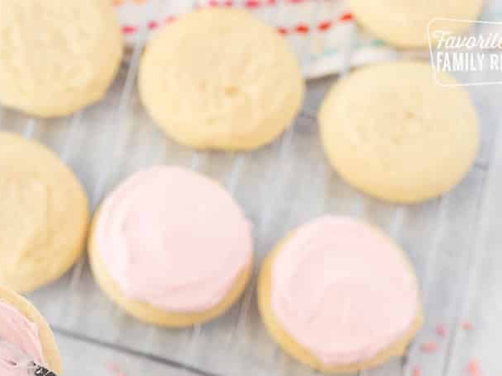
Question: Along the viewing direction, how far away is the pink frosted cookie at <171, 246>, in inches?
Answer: 23.3 in

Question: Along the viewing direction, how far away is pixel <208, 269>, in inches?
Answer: 23.2 in

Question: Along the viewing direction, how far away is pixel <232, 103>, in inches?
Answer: 24.2 in

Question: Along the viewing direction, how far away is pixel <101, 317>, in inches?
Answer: 24.4 in

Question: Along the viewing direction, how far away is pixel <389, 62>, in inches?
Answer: 25.5 in

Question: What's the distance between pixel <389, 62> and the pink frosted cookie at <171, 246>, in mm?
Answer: 148 mm

